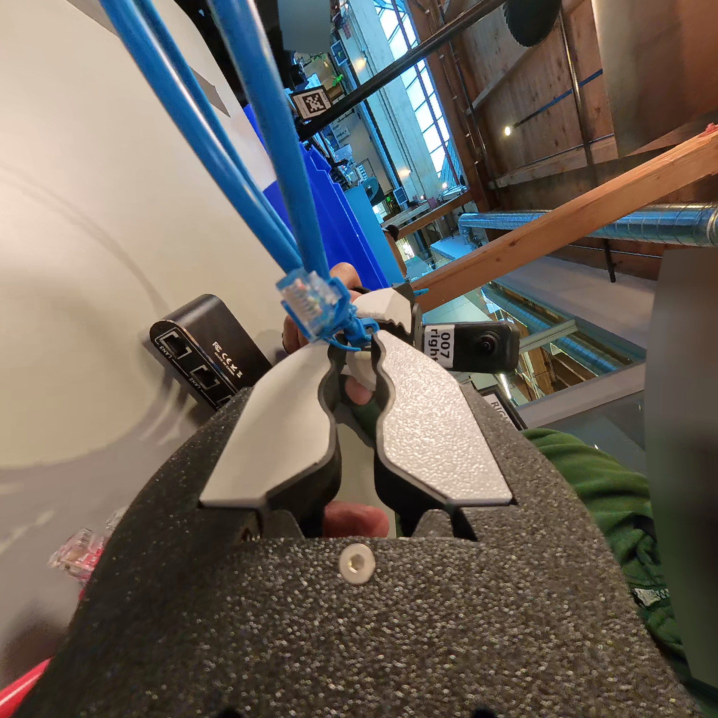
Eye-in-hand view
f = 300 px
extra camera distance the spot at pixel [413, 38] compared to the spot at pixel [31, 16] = 4546 mm
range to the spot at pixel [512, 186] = 4990 mm
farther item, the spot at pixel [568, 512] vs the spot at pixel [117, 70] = the spot at pixel [117, 70]
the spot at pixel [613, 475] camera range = 344 mm
